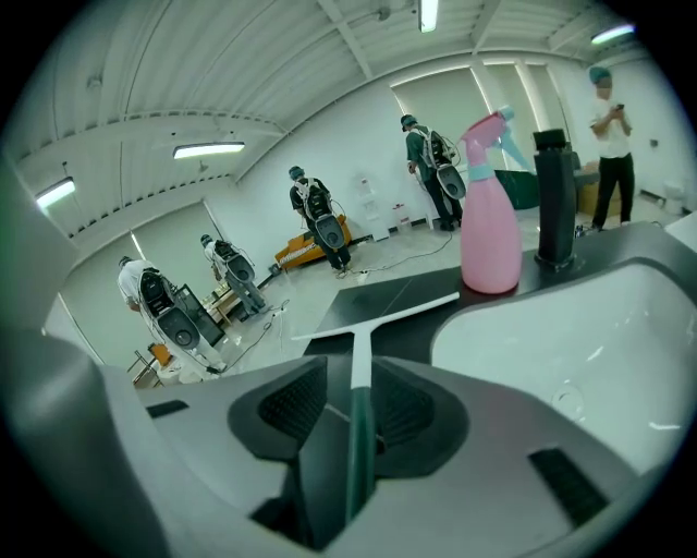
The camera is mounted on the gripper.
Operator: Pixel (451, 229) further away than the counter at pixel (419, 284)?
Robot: yes
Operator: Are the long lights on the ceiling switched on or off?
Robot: Switched on
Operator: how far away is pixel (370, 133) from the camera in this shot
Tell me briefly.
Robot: Relative to the camera, pixel (370, 133) sits at a depth of 7.1 ft.
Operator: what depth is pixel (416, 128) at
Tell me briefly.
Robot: Relative to the camera, pixel (416, 128) sits at a depth of 4.9 ft.
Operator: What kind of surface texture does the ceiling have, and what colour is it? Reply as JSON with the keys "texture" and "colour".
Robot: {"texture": "ridged", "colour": "white"}
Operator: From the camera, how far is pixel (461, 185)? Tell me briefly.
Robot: The distance from the camera to pixel (461, 185) is 5.1 ft.
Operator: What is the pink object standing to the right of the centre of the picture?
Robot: A spray bottle
